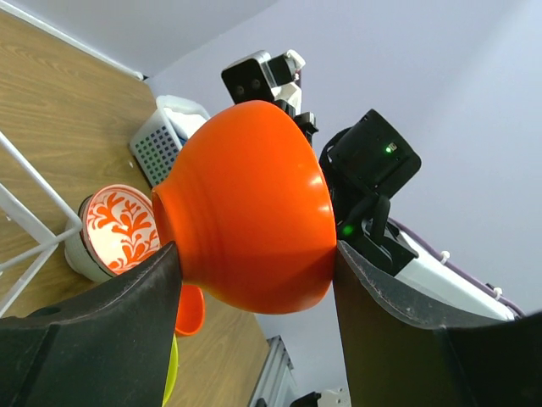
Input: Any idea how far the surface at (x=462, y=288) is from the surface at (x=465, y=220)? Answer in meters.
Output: around 0.440 m
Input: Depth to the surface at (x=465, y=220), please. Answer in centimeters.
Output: around 74.4 cm
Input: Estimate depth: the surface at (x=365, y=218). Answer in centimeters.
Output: around 32.1 cm
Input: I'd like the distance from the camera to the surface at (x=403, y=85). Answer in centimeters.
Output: around 73.4 cm
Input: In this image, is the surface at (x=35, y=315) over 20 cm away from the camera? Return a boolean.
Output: false
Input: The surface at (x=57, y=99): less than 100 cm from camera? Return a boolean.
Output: true
